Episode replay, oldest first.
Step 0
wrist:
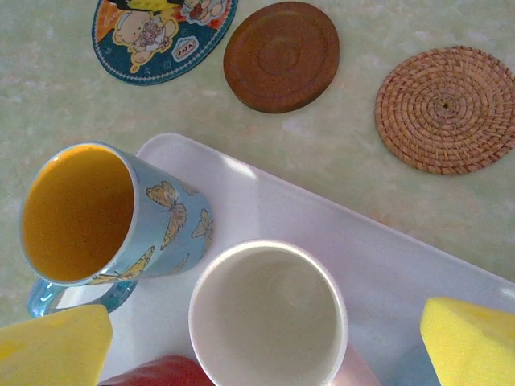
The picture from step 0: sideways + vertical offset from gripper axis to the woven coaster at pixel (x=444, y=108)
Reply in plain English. In the plane at right angles to the fingers, the tool must move to align with the woven coaster at pixel (x=444, y=108) by 14.5cm right and 3.0cm up.
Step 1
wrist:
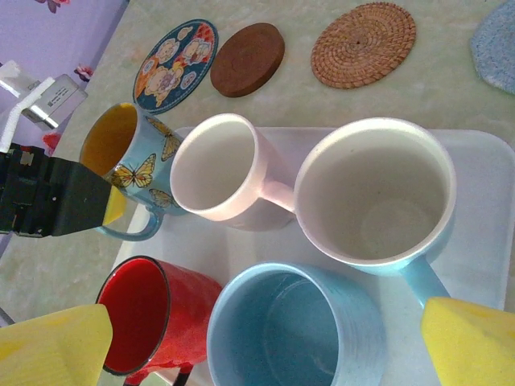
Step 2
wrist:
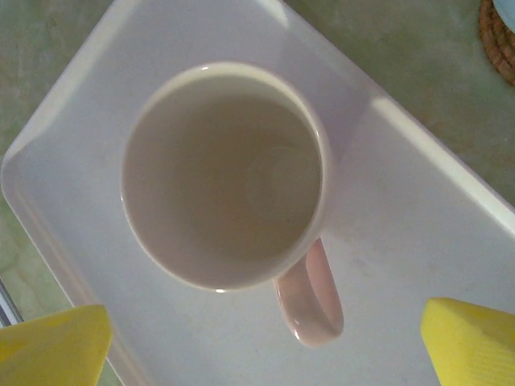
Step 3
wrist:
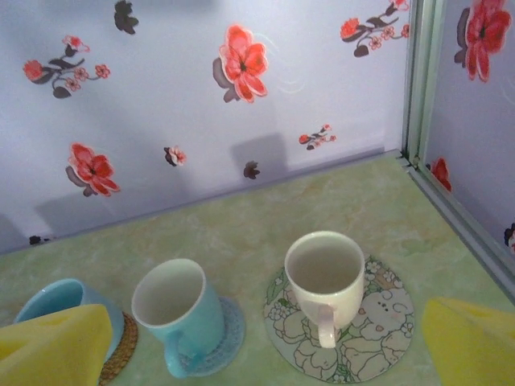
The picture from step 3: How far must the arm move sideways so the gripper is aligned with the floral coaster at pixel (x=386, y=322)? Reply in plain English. The off-center distance of the floral coaster at pixel (x=386, y=322) from the gripper centerline is 14.6cm right.
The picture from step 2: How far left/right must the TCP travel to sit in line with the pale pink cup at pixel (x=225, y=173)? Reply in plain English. Measured sideways from the fingers, the position of the pale pink cup at pixel (x=225, y=173) is 2.1cm left.
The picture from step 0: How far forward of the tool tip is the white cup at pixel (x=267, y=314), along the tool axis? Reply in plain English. The approach-axis offset between the TCP and the white cup at pixel (x=267, y=314) is 10.6cm.
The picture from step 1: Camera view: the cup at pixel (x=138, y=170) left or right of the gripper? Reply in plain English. To line up with the cup at pixel (x=138, y=170), the gripper must shift left.
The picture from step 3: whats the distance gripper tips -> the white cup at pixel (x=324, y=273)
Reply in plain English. Measured from the fingertips, the white cup at pixel (x=324, y=273) is 30.3cm away.
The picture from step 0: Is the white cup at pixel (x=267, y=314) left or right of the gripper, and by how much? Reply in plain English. Taken left-right from the claw, the white cup at pixel (x=267, y=314) is located 0.4cm right.
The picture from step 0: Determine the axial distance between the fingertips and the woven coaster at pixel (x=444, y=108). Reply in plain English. The approach-axis offset between the TCP and the woven coaster at pixel (x=444, y=108) is 18.4cm.
